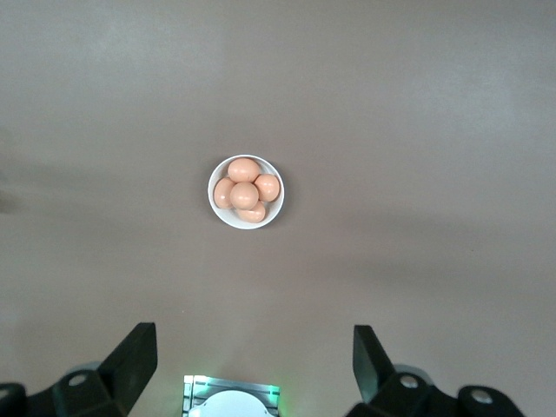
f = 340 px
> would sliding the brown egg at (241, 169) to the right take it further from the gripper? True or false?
false
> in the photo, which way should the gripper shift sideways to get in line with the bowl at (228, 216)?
left
